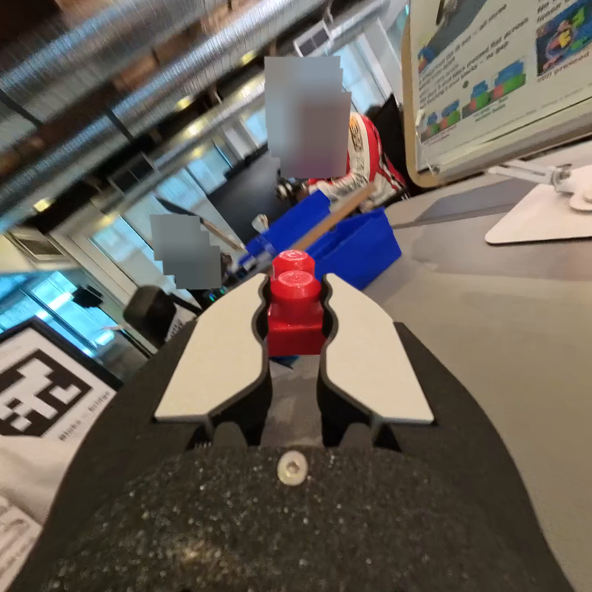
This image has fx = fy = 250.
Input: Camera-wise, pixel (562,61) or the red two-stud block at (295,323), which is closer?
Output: The closer one is the red two-stud block at (295,323).
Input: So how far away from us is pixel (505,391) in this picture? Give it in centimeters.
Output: About 19.4 centimeters from the camera.
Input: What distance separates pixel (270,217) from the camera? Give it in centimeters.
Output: Estimated at 389.7 centimeters.
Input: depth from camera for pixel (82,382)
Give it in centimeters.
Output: I'd say 60.6 centimeters.
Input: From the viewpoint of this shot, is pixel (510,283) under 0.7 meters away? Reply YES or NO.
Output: YES
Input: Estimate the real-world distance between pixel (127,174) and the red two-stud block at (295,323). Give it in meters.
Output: ~4.769 meters
